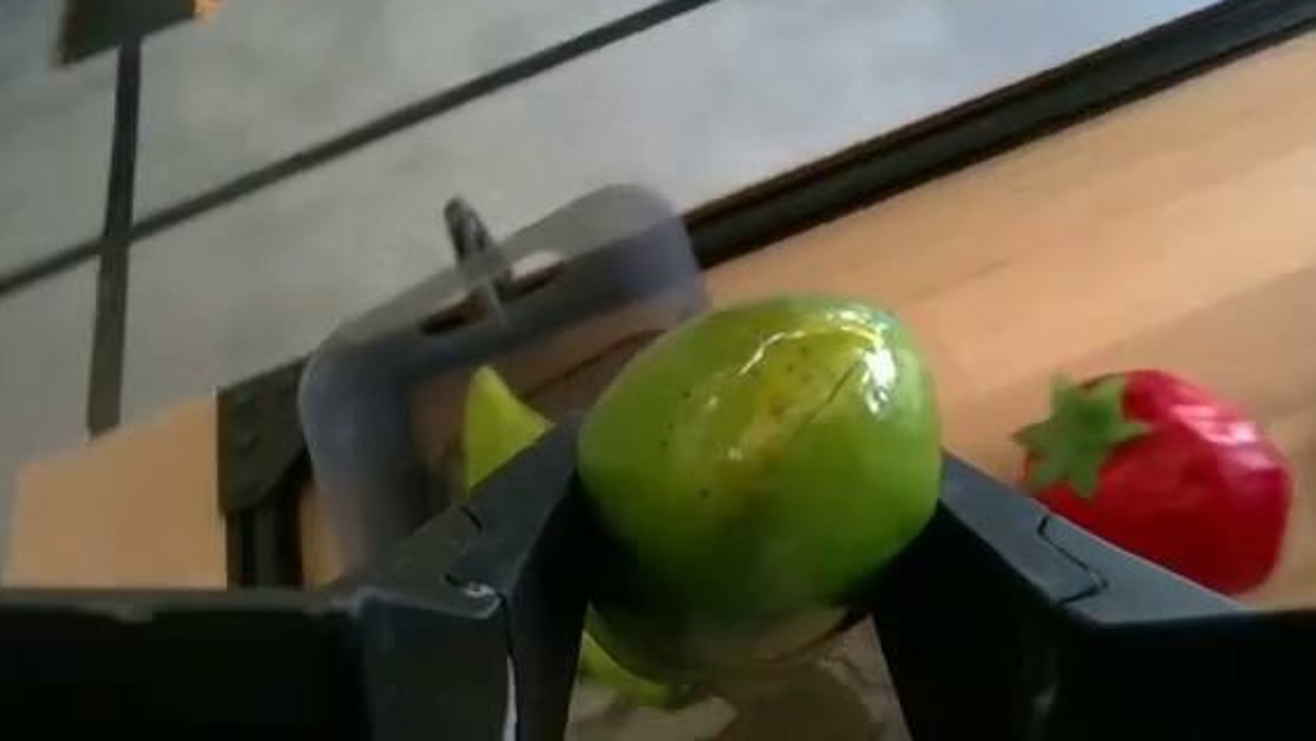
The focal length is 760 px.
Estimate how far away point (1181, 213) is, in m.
0.304
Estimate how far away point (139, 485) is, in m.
0.339
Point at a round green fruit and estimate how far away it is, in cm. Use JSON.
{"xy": [760, 428], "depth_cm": 7.4}
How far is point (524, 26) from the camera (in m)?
1.743
